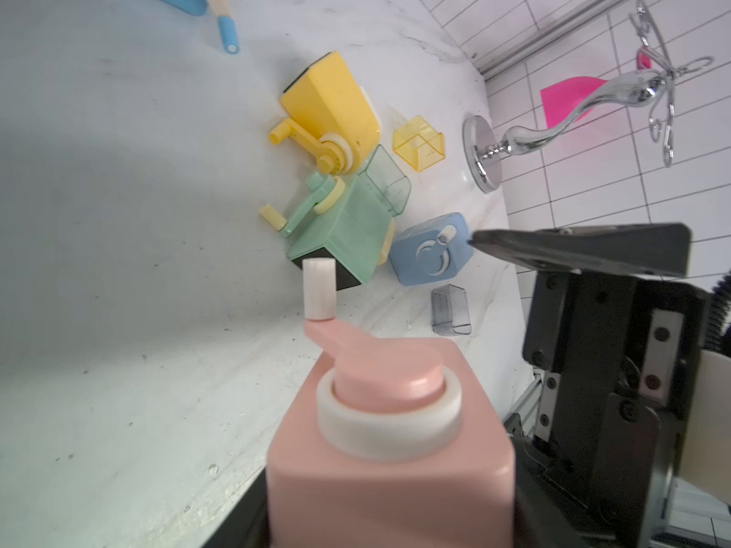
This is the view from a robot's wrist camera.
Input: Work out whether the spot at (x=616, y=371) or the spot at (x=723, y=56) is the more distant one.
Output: The spot at (x=723, y=56)
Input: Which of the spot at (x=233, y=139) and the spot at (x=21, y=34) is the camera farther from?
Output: The spot at (x=233, y=139)
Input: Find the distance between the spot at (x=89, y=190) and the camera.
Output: Roughly 17.3 centimetres
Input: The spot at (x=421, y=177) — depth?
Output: Roughly 45.5 centimetres
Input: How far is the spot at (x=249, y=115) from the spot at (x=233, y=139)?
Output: Roughly 2.8 centimetres
